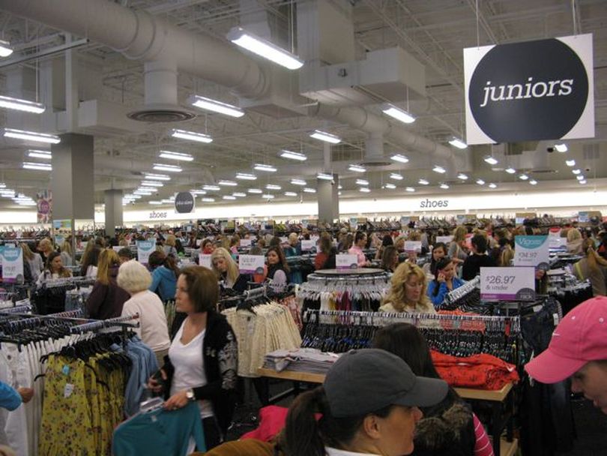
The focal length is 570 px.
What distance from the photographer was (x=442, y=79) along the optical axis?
1673 cm

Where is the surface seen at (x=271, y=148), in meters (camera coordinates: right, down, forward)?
(-1.54, -3.86, 27.70)

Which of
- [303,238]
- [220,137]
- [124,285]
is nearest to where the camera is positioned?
[124,285]

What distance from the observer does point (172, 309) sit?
667 centimetres

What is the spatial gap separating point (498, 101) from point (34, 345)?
438cm

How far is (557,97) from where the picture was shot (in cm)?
515

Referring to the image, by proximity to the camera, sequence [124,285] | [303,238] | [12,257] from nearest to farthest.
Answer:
1. [124,285]
2. [12,257]
3. [303,238]

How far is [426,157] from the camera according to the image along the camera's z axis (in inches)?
961

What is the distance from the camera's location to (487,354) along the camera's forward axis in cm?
375

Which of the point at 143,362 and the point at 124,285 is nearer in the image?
the point at 143,362

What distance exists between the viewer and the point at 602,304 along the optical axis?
1.61 meters

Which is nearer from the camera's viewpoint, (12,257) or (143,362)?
(143,362)

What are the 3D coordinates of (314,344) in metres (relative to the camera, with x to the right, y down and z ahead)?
(0.08, 0.90, 4.44)

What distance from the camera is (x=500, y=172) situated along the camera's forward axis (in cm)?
3222

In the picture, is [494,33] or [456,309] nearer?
[456,309]

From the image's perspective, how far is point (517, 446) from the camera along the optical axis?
3.99 m

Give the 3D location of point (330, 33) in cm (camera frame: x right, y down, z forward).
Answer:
(50, -357, 1053)

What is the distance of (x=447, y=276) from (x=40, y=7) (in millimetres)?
6040

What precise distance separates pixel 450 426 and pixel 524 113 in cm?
387

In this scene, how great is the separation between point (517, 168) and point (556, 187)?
9.22 metres

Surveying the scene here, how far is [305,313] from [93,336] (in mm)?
1707

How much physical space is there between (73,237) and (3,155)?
25.0 ft

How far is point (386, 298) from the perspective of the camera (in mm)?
4613
